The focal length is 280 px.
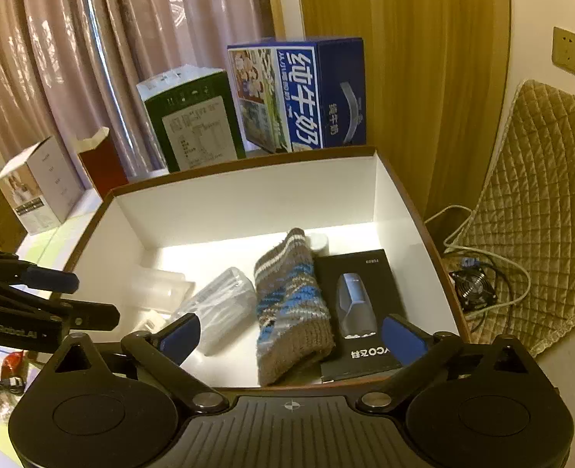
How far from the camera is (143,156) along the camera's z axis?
4.383 feet

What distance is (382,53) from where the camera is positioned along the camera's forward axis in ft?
1.511

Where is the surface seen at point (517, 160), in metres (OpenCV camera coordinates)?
(0.504, -0.169, 0.472)

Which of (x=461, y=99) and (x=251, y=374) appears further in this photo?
(x=461, y=99)

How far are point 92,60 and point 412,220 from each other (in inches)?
59.40

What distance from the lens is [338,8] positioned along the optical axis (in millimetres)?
401

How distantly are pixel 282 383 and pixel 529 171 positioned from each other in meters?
0.622

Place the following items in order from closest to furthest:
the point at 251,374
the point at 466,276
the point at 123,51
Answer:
the point at 251,374, the point at 466,276, the point at 123,51

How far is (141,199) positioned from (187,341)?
28.8 centimetres

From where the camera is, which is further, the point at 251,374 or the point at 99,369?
the point at 251,374

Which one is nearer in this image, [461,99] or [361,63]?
[361,63]

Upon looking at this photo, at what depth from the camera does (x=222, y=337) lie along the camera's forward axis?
286mm

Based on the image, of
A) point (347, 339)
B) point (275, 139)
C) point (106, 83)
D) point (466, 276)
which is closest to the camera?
point (347, 339)

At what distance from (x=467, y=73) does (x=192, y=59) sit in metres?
1.091

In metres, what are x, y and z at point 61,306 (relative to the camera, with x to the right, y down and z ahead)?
(-0.128, 0.039, 0.122)

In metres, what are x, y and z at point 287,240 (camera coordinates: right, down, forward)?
(0.000, 0.007, 0.294)

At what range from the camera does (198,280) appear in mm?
350

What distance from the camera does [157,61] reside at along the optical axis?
3.496ft

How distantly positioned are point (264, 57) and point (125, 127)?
1.169 m

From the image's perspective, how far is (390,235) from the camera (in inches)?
11.67

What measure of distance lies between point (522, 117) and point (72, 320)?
752 millimetres

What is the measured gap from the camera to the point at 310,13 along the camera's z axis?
15.99 inches

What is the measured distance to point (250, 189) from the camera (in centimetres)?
33.7
